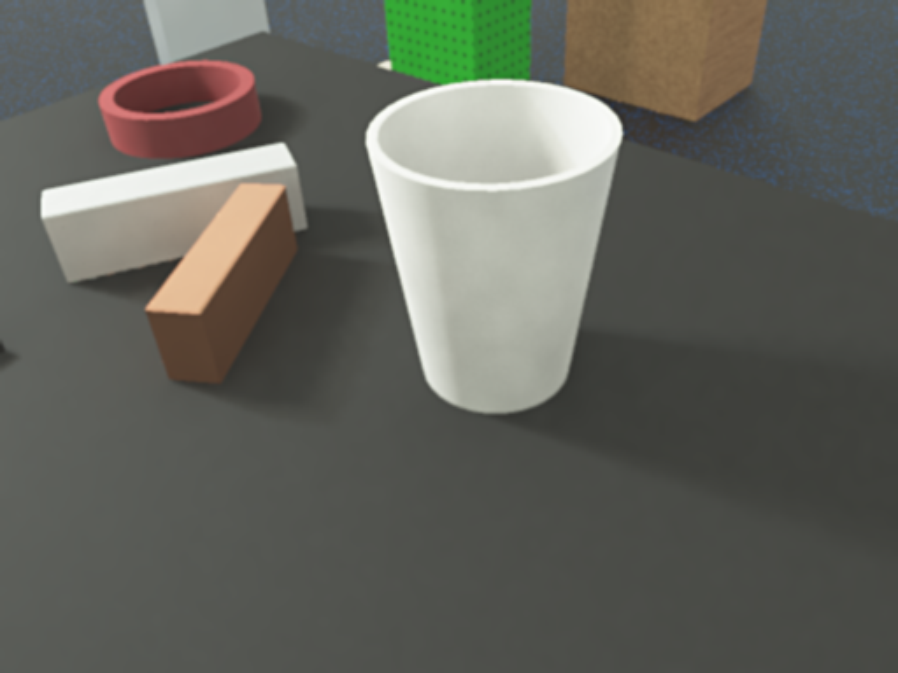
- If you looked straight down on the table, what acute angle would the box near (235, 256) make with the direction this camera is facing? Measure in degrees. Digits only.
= 12
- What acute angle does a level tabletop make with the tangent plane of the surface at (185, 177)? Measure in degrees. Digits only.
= 1
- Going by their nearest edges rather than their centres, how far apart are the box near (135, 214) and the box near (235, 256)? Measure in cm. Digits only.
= 0.6
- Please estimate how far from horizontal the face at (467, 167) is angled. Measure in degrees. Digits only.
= 83
